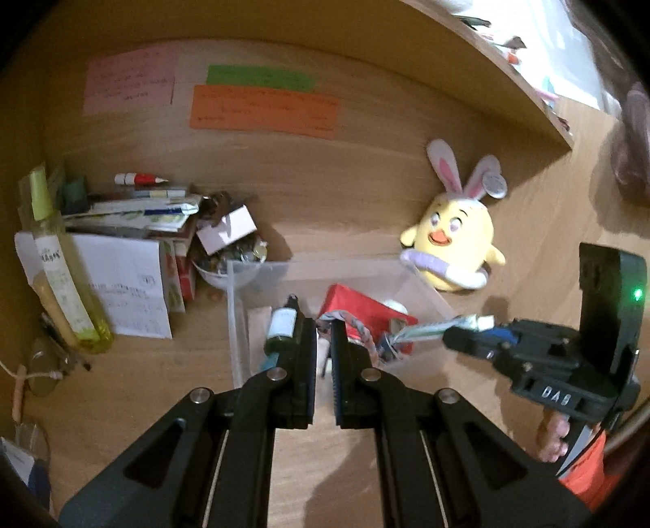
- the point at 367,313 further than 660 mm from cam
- no
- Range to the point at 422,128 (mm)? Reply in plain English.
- Roughly 371 mm.
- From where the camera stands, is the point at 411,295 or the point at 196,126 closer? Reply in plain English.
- the point at 196,126
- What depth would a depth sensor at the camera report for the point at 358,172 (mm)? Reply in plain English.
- Roughly 388 mm.
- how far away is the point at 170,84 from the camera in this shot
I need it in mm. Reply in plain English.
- The point at 170,84 sits about 212 mm away.
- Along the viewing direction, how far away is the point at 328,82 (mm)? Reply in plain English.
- 284 mm, roughly.
